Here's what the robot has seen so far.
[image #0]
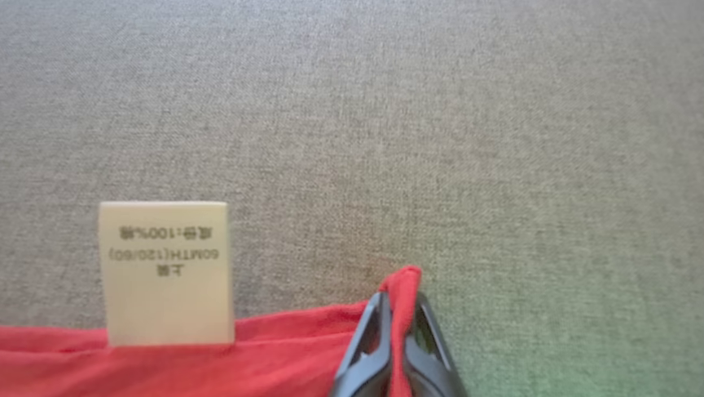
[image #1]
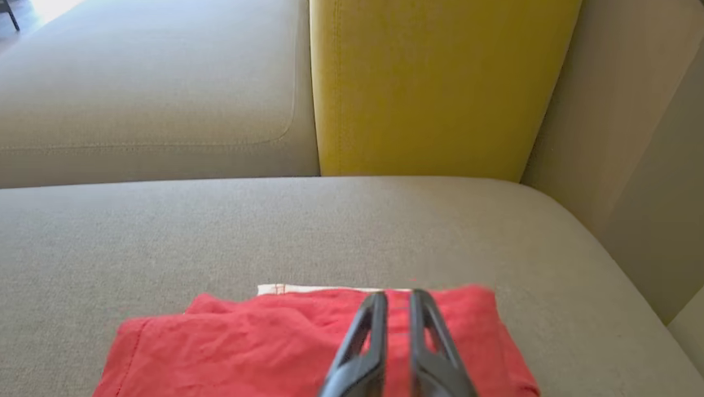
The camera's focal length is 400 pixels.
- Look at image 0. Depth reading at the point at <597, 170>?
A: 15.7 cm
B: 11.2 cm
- B
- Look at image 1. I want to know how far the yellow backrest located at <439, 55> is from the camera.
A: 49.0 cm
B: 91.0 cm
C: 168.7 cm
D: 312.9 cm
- A
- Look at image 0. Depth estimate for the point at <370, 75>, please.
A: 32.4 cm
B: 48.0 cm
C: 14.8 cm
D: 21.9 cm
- C
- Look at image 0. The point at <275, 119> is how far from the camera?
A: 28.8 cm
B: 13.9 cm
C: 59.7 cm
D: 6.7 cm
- B
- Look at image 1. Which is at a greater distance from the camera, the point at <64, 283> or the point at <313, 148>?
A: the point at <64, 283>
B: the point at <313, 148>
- B
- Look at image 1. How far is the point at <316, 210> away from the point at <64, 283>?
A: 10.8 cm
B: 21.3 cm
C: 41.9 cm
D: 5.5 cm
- B
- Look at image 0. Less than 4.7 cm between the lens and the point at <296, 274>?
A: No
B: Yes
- A
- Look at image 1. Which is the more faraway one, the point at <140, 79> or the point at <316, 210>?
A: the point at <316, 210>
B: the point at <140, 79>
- B
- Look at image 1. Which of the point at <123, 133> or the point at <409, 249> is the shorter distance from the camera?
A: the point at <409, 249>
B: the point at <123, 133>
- A
